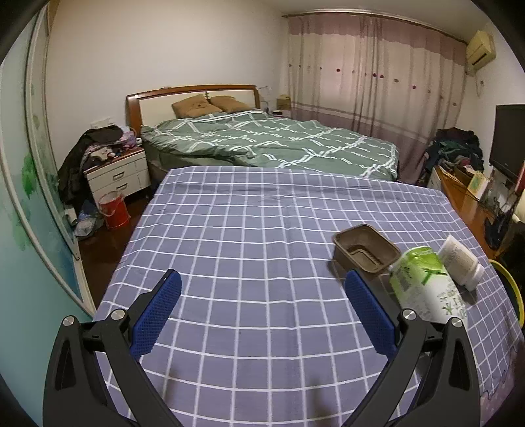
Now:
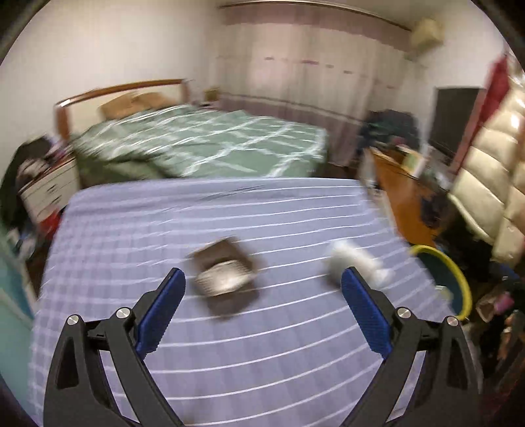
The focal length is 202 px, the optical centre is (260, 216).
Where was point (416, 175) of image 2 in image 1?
[480, 197]
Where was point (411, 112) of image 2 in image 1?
[474, 131]
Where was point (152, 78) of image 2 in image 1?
[224, 82]
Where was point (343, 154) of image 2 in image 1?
[410, 173]
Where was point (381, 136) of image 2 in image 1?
[448, 155]
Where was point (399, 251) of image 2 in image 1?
[484, 256]
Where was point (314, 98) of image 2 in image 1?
[383, 113]
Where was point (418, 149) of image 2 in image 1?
[482, 171]
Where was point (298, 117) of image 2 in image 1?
[369, 131]
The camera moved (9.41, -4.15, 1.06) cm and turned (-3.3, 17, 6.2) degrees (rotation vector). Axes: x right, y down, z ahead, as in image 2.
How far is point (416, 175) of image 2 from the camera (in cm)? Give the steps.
Match in image 1: (480, 197)
Lens distortion: too large to triangulate
Depth by eye ≈ 125.4 cm
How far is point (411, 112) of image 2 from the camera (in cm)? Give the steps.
Match in image 1: (474, 131)
Lens distortion: too large to triangulate
Depth by eye ≈ 179.2 cm
